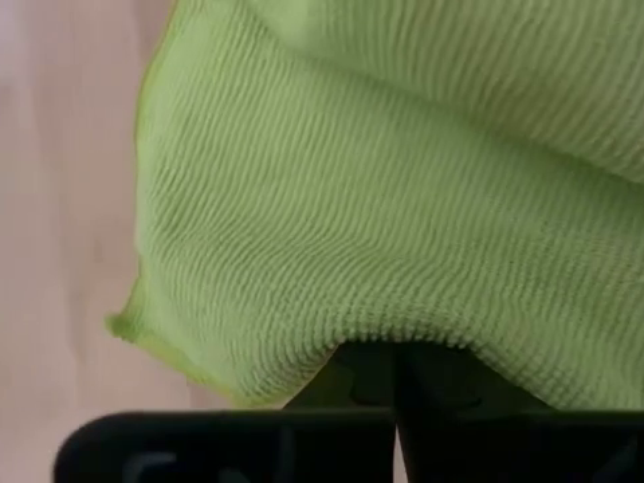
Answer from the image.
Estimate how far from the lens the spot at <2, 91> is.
14.4 centimeters

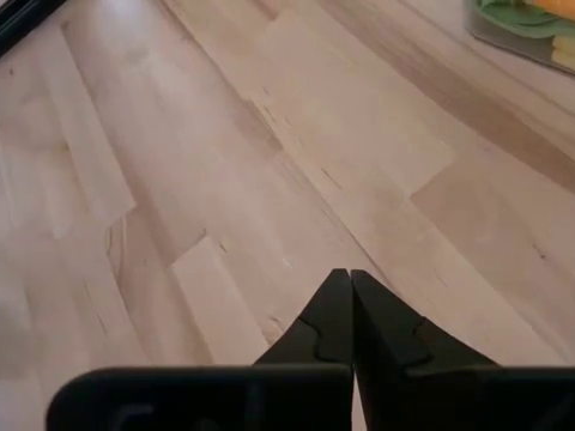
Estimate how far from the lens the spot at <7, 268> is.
41.9 centimeters

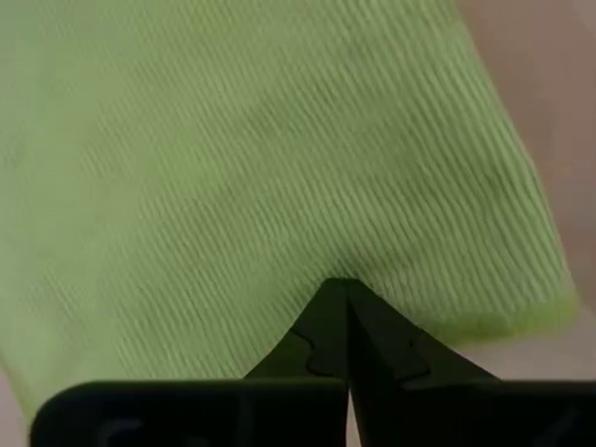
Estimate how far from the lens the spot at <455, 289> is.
9.9 centimeters

